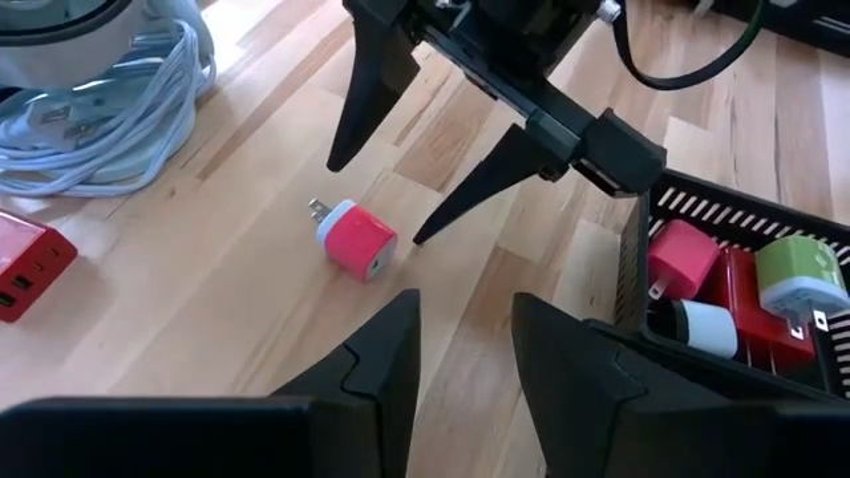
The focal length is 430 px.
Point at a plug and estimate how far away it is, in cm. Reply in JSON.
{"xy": [359, 240], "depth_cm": 23.4}
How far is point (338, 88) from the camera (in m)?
0.335
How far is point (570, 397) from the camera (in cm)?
7.3
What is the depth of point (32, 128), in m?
0.226
